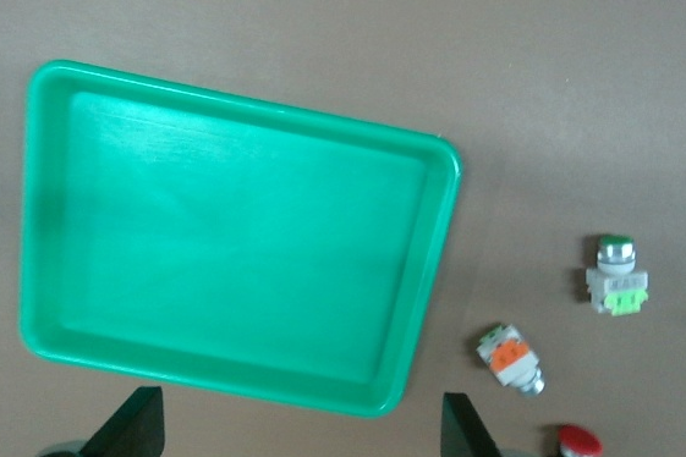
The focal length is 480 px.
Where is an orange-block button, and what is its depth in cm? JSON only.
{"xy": [511, 358], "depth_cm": 41.1}
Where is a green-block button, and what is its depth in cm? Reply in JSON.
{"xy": [618, 277], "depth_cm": 39.4}
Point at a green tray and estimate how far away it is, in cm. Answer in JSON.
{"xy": [232, 235], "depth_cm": 40.7}
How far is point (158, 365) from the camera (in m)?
0.420
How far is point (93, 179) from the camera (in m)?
0.394
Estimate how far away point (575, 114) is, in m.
0.384
